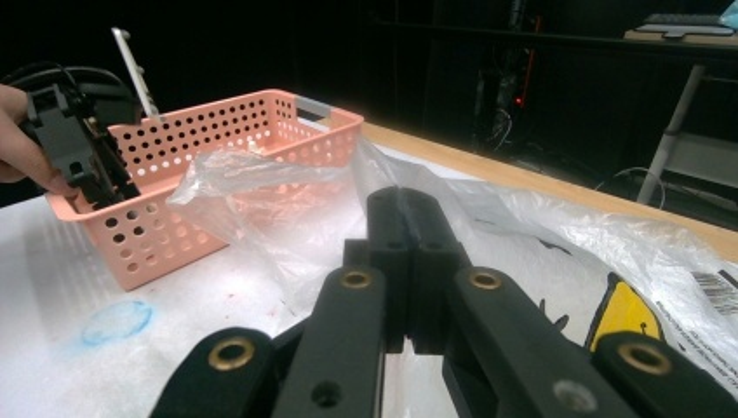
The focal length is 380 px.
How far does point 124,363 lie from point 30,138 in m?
0.189

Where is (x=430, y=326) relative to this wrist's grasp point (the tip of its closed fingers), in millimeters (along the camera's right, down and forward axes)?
(5, 19, -30)

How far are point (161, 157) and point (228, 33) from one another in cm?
98.2

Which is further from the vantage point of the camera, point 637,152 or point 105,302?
point 637,152

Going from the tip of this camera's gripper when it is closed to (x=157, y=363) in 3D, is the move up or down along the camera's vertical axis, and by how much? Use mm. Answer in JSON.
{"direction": "down", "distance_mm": 99}

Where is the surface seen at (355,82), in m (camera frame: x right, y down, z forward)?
(-0.051, -0.517, 1.551)

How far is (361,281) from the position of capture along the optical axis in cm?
7.4

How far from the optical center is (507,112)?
1.941 m

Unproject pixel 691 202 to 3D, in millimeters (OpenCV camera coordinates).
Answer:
(1318, -23, 1528)

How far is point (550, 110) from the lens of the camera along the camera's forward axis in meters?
1.814

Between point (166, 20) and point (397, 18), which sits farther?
point (397, 18)

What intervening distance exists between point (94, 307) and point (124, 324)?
40 millimetres

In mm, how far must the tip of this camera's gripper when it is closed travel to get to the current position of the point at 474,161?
464

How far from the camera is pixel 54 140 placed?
0.941 ft

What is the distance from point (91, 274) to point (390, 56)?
1.294m

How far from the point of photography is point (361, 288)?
0.070m

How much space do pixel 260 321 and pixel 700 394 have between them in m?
0.274

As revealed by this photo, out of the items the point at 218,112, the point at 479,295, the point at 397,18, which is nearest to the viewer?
the point at 479,295

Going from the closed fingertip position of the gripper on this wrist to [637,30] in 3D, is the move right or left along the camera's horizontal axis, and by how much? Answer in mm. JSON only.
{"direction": "right", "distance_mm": 733}

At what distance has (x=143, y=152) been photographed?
1.513ft

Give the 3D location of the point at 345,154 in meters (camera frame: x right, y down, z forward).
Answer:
(-0.026, -0.061, 0.428)

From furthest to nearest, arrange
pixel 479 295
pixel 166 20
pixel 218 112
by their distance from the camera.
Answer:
pixel 166 20 → pixel 218 112 → pixel 479 295

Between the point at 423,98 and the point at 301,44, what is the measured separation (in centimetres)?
58.3

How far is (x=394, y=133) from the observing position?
0.655 metres

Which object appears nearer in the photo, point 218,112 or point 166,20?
point 218,112

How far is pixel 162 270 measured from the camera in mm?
330

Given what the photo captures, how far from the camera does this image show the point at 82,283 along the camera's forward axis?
0.331 meters
